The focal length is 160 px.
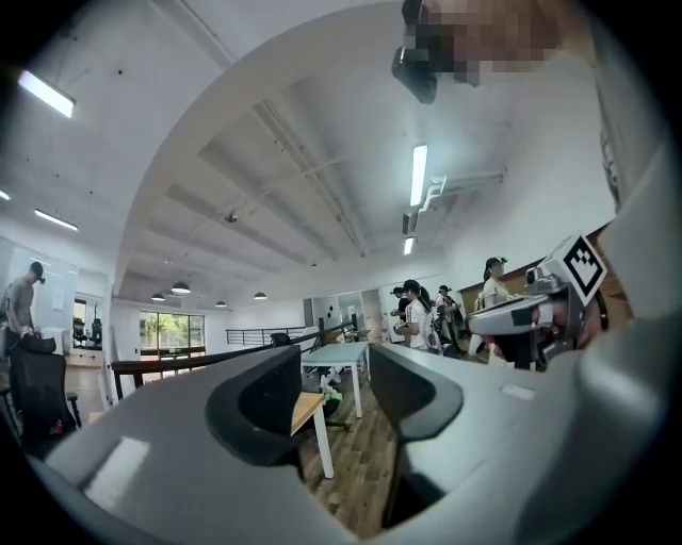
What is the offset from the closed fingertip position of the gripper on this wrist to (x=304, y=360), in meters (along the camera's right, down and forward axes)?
(-0.446, 1.133, 1.828)

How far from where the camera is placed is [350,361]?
173.2 centimetres

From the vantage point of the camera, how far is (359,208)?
3.624m

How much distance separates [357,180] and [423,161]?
1.369 m

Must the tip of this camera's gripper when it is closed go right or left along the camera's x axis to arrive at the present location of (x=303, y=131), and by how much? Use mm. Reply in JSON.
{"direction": "left", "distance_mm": 473}

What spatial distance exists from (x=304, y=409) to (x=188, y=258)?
6305 millimetres

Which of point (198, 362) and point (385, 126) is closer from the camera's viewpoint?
point (198, 362)

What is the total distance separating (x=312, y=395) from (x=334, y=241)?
189.60 inches

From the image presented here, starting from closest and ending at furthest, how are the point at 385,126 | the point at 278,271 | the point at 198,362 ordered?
the point at 198,362, the point at 385,126, the point at 278,271

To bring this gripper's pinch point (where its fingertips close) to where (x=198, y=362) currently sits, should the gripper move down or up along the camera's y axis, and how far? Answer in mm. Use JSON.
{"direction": "down", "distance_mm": 671}

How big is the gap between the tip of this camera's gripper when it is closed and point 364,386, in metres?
3.079

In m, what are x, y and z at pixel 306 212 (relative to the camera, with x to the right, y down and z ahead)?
(-0.751, -1.414, 3.719)

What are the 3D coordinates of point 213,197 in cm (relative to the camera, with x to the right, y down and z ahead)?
(-260.9, -155.0, 272.4)

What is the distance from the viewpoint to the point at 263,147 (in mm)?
1971

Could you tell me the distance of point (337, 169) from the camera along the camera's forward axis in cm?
249.9

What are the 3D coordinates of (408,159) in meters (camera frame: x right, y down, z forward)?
(1.213, -1.909, 2.288)

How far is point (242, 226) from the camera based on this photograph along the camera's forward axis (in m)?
3.884

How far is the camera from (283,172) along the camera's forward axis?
98.81 inches

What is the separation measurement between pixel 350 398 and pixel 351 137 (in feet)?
12.815

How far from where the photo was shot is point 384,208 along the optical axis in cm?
367.7

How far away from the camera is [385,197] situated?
3305 mm

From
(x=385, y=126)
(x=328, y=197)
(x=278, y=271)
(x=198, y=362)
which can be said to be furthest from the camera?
(x=278, y=271)

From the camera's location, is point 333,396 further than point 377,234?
No

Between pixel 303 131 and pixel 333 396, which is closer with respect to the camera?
pixel 333 396

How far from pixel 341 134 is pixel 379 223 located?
2770 mm

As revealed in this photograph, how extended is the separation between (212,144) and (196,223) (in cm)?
244.6

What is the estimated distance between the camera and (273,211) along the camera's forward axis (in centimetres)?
327.7
